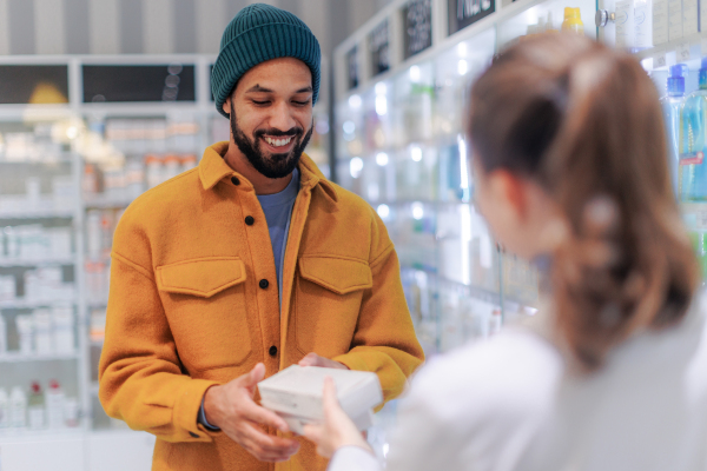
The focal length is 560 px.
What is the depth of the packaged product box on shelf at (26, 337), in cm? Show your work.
Endpoints: (23, 314), (28, 354)
Actual span ≈ 30.2 cm
Span in pixels = √((28 - 23)² + (354 - 314)²) = 40 px
Distance = focal length × actual span / span in pixels = 560 × 30.2 / 40 = 422.8 cm
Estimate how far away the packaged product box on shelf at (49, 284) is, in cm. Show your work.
Endpoints: (24, 285), (73, 285)
Actual span ≈ 36.9 cm
Span in pixels = 73 - 24 = 49 px
Distance = focal length × actual span / span in pixels = 560 × 36.9 / 49 = 421.7 cm
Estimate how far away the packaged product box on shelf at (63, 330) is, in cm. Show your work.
Endpoints: (62, 306), (65, 354)
Actual span ≈ 35.6 cm
Span in pixels = √((65 - 62)² + (354 - 306)²) = 48 px
Distance = focal length × actual span / span in pixels = 560 × 35.6 / 48 = 415.3 cm
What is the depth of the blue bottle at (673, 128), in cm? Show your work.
Endpoints: (686, 65), (675, 193)
Actual span ≈ 35.6 cm
Span in pixels = √((686 - 675)² + (193 - 65)²) = 128 px
Distance = focal length × actual span / span in pixels = 560 × 35.6 / 128 = 155.8 cm
